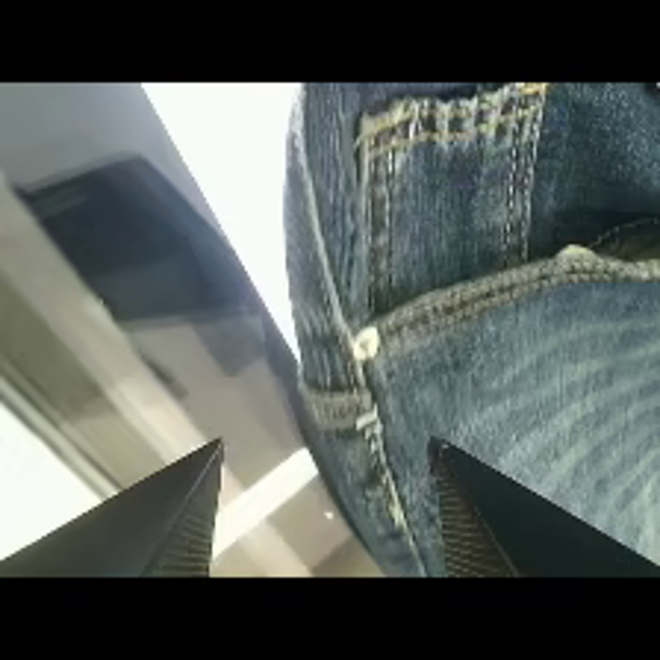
How much distance separates the camera from the surface at (19, 534), in mm? Roughly is fine. 263 millimeters
